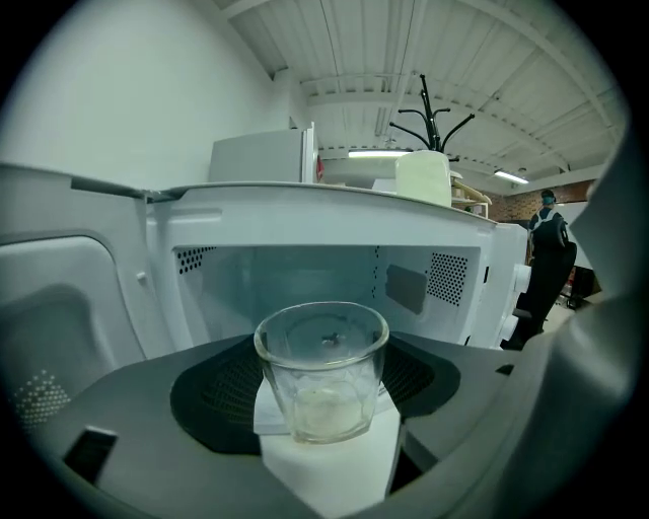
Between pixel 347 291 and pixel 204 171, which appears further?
pixel 204 171

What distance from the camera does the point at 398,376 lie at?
60 mm

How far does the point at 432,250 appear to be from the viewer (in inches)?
7.98

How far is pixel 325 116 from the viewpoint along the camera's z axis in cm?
200.7

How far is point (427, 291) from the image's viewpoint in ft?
0.686

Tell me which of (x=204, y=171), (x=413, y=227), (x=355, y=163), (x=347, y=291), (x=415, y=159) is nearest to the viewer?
(x=413, y=227)

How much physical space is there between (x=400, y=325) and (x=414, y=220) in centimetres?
24.6

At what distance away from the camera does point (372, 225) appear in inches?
3.69

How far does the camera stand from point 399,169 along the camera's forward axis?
0.630ft

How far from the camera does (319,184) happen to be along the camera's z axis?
0.079 m

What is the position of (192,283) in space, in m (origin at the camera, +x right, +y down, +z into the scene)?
(-0.092, 0.019, 0.090)

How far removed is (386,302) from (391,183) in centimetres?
397.4

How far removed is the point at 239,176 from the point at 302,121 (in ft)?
5.171

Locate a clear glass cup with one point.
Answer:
(321, 369)

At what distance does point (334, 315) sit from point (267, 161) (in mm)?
750

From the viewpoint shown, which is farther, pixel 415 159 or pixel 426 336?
pixel 426 336

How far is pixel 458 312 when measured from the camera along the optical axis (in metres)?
0.153

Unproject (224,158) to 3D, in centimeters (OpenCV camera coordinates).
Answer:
(-48.3, -49.3, 62.0)
